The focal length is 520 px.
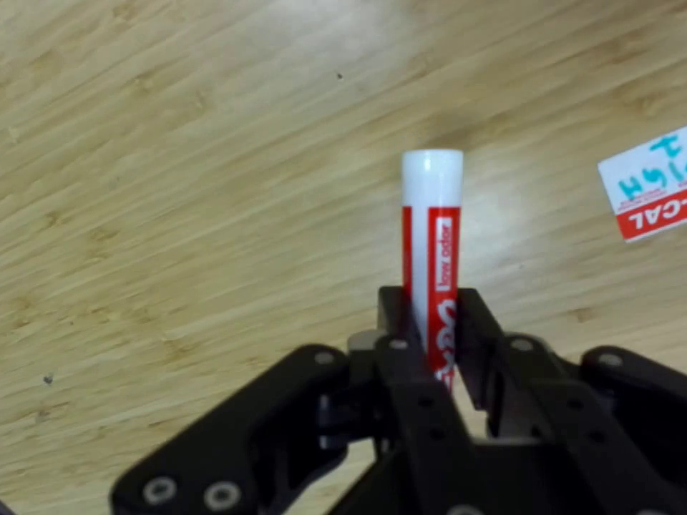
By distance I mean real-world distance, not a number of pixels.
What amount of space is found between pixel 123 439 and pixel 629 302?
28.5 cm

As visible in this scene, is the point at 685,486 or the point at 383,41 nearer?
the point at 685,486

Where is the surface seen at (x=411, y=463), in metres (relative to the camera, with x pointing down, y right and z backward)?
(0.031, 0.010, -0.080)

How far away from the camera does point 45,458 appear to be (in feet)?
1.102

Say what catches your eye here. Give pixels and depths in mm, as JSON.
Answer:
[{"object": "label", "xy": [685, 172], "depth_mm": 194}, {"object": "marker", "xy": [432, 229], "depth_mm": 147}]

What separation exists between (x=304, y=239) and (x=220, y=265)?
4.3 centimetres

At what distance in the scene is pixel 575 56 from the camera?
7.05 inches

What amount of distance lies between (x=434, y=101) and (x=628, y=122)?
0.069 m

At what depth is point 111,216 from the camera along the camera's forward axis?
9.23 inches

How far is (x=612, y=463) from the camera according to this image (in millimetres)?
80

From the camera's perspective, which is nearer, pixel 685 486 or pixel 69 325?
pixel 685 486

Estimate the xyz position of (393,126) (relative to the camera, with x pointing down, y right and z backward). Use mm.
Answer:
(-50, 19, -198)

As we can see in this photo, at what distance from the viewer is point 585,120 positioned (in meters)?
0.189

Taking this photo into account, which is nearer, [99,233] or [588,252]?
[588,252]

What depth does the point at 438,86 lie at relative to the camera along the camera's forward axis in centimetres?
18.9

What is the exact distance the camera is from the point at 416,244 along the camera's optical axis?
150 mm

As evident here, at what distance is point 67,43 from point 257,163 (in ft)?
0.270

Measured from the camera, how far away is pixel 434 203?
14.7cm
